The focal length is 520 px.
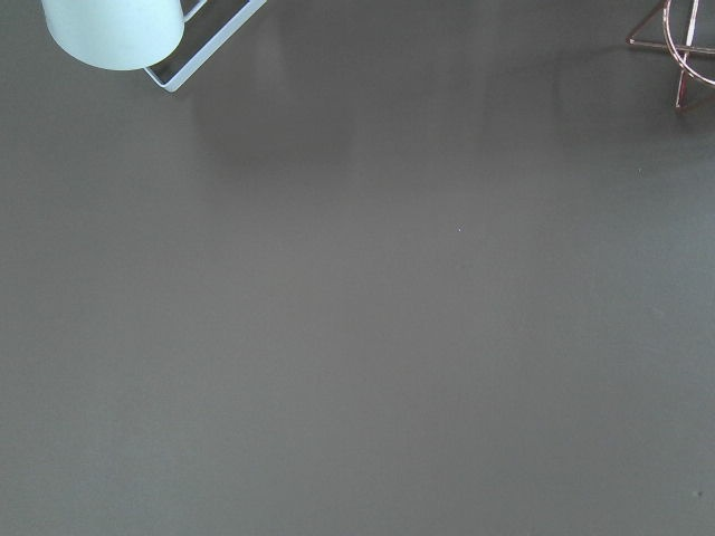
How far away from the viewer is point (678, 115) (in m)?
0.36

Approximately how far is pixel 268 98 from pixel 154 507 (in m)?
0.33

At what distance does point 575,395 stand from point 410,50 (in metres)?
0.28

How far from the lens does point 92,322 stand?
0.40 meters

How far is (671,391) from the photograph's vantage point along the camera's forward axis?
1.214 ft

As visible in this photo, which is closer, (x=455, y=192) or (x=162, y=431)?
(x=455, y=192)

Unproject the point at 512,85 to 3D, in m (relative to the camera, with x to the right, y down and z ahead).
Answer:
(0.109, -0.131, 0.366)

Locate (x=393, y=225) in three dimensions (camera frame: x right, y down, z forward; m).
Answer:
(0.026, -0.034, 0.378)

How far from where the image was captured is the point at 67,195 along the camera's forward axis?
0.40 m

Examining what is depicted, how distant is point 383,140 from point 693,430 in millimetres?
305

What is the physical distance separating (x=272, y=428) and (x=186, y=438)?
0.224 feet

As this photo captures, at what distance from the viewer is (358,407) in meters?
0.39

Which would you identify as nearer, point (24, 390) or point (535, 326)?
point (535, 326)

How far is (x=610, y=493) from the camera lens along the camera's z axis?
1.239ft

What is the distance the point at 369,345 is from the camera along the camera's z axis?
385 mm

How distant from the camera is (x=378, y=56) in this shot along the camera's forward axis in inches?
14.65

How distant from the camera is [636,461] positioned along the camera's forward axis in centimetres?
37.5

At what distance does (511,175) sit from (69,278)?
340 millimetres

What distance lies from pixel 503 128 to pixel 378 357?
0.19 meters

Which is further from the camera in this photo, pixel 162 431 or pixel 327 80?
pixel 162 431

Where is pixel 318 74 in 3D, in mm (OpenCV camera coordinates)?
(-28, -143, 376)
